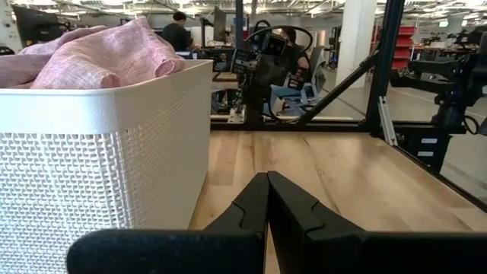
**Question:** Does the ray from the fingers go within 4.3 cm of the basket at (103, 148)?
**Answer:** nope

